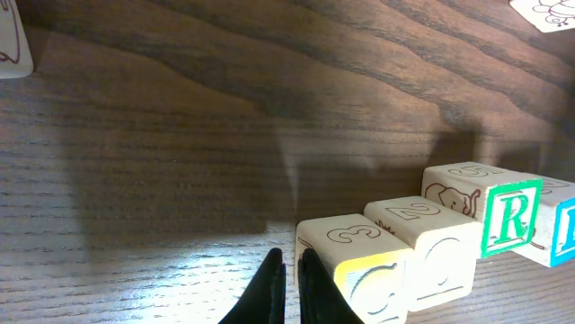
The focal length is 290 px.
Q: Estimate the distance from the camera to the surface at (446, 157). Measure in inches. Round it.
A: 5 in
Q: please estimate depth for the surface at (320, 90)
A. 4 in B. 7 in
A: A
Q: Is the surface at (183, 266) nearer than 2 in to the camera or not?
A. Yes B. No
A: B
